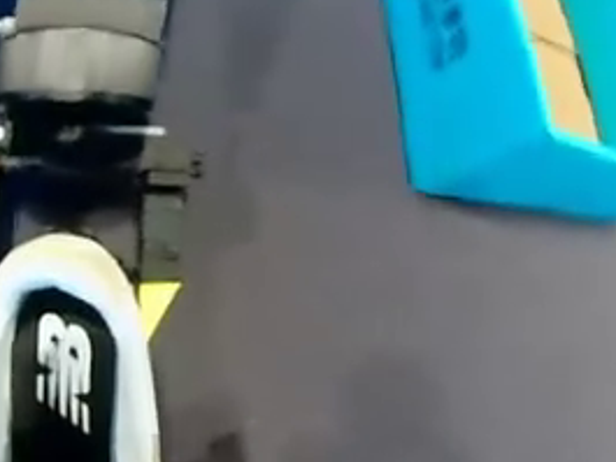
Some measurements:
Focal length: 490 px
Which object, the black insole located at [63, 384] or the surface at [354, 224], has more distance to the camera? surface at [354, 224]
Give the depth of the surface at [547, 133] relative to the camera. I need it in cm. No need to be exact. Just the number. 25
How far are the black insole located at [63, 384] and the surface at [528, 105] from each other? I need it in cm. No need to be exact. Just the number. 30
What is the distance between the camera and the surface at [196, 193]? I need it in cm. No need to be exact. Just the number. 31
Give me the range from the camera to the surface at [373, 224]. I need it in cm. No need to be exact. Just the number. 35
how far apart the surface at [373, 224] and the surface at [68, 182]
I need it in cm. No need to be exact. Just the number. 21
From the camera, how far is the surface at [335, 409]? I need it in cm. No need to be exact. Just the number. 31
